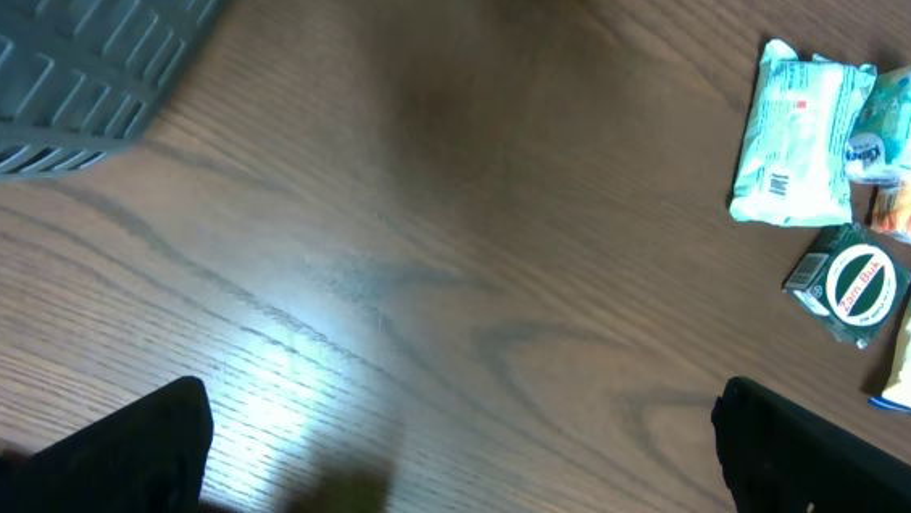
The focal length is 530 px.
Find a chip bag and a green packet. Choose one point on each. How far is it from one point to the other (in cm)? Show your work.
Chip bag: at (811, 92), depth ≈ 33.8 cm
Green packet: at (847, 281), depth ≈ 35.4 cm
Offset in the image plane ≈ 13.0 cm
Depth offset = 35.4 − 33.8 = 1.6 cm
Distance = √(offset in the image plane² + depth offset²) = √(13.0² + 1.6²) = 13.1 cm
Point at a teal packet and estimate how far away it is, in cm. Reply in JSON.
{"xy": [890, 141], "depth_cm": 33.3}
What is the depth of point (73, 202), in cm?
30.4
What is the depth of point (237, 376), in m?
0.320
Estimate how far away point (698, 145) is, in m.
0.361
